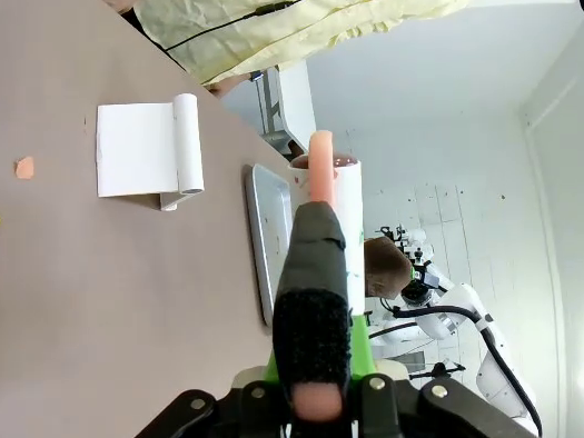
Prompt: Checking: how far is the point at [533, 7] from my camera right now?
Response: 223.4 centimeters

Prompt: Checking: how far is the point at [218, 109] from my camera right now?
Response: 73.5 centimeters

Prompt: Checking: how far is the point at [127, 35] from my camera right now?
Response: 45.8 centimeters

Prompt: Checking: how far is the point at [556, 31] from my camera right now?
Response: 241.0 centimeters

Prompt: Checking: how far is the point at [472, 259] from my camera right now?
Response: 370.4 centimeters

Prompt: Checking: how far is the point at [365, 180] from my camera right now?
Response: 411.3 centimeters

